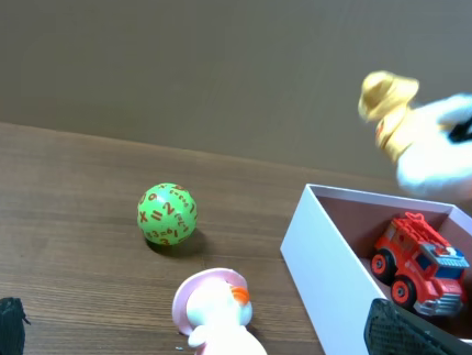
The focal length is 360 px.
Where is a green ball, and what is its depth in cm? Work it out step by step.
Position in the image: (168, 212)
Edges: (167, 184), (167, 244)
Apparent span = 244 - 184 = 60 px
True span ≈ 6.2 cm
Distance = focal length · true span / apparent span = 360 · 6.2 / 60 = 37.2 cm
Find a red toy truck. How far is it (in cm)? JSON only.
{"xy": [417, 264], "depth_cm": 36.4}
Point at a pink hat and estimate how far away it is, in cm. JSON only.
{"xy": [224, 275], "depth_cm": 29.5}
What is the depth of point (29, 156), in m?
0.490
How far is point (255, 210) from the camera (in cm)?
48.8
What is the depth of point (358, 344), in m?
0.260
